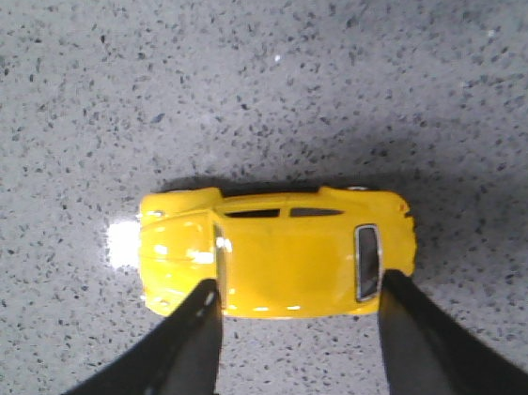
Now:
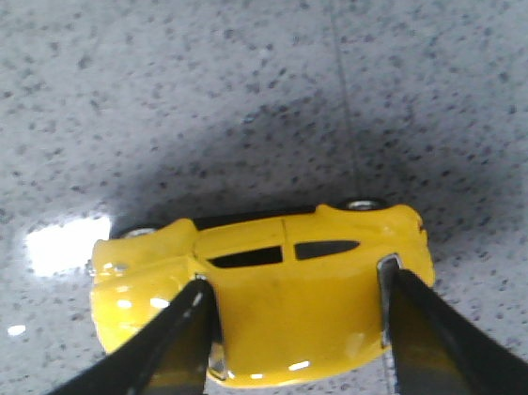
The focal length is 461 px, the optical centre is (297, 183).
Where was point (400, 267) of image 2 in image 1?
moved
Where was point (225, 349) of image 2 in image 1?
moved
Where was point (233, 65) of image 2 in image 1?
[468, 38]
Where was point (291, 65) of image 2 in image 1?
[516, 44]
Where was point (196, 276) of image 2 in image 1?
moved
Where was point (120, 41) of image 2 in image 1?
[384, 8]
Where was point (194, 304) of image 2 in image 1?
on the gripper
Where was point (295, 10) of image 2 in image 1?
out of view
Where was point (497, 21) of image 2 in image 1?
out of view
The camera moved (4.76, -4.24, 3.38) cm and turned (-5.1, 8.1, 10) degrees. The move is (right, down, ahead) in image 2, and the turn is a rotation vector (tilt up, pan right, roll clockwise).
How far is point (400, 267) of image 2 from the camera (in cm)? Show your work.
Same point in image 1: it moved, so can't triangulate
Estimated depth ≈ 11.7 cm
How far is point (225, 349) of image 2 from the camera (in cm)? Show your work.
Same point in image 1: it moved, so can't triangulate
Estimated depth ≈ 10.9 cm
